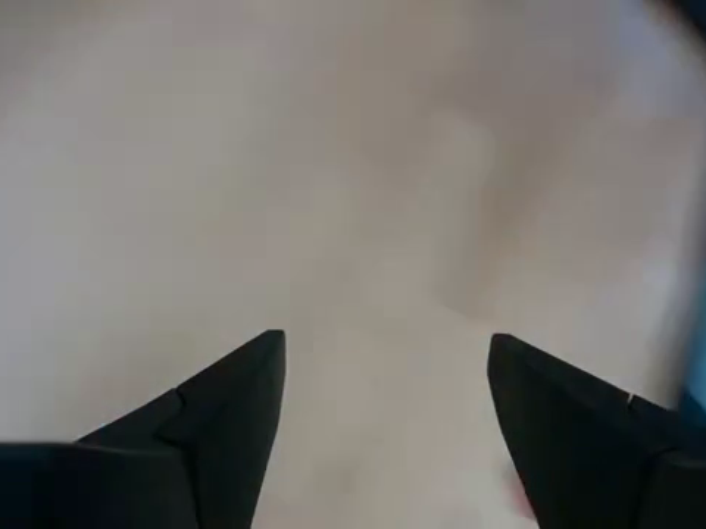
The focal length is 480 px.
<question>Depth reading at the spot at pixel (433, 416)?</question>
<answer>Close to 0.287 m.</answer>
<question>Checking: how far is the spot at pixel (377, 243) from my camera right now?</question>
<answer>Approximately 0.293 m.</answer>
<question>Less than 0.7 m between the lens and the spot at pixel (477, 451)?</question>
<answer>Yep.</answer>
